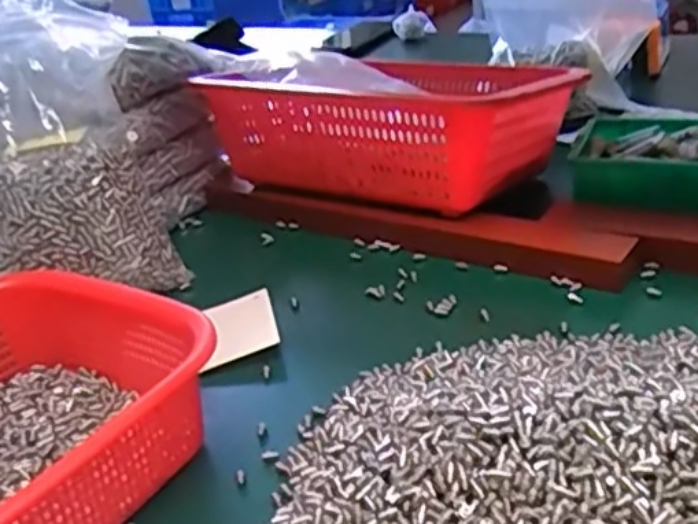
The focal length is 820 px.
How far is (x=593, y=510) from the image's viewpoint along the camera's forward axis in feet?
1.17

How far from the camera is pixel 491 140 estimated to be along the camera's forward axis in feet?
2.02

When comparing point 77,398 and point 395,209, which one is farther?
point 395,209

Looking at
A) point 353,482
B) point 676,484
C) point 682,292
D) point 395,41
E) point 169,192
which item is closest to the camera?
point 676,484

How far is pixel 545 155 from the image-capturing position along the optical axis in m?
0.73

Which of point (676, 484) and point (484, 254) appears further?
point (484, 254)

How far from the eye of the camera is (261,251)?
71.8cm

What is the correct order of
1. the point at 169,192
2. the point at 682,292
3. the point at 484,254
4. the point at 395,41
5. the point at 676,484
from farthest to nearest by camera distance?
the point at 395,41 → the point at 169,192 → the point at 484,254 → the point at 682,292 → the point at 676,484

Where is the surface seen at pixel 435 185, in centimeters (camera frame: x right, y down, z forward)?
(6.8, -6.0, 64.0)

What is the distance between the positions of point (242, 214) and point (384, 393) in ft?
1.10

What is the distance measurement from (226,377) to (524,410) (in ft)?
0.72

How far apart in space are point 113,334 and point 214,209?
274 millimetres

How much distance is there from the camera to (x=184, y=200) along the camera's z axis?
0.78 meters

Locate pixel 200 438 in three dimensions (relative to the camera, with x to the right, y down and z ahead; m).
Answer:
(-0.086, 0.102, 0.471)

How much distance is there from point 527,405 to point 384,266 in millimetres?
266

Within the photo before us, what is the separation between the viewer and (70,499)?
1.268 feet

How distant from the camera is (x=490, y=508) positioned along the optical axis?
14.70 inches

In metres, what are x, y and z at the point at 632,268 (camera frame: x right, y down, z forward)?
(0.203, 0.004, 0.580)

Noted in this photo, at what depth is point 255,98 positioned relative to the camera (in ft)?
2.39

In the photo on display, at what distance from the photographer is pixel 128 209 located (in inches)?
24.85

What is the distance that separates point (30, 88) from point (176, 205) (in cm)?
18.6

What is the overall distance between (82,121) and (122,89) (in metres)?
0.06

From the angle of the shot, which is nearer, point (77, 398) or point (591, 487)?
point (591, 487)
